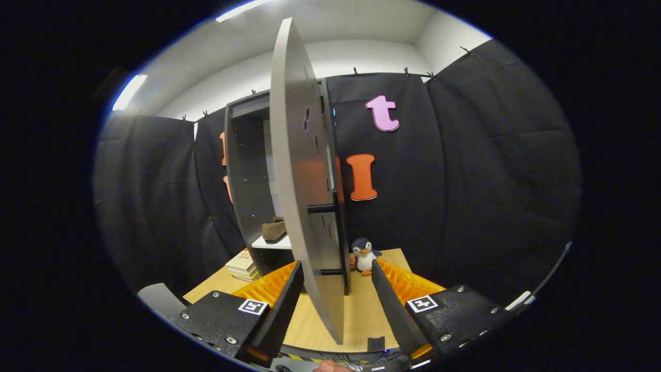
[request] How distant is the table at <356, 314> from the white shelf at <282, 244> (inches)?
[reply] 16.4in
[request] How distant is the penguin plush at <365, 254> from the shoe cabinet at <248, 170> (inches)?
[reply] 26.2in
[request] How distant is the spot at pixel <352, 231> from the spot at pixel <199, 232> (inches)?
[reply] 48.4in
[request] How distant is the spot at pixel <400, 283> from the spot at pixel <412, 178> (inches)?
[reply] 38.5in
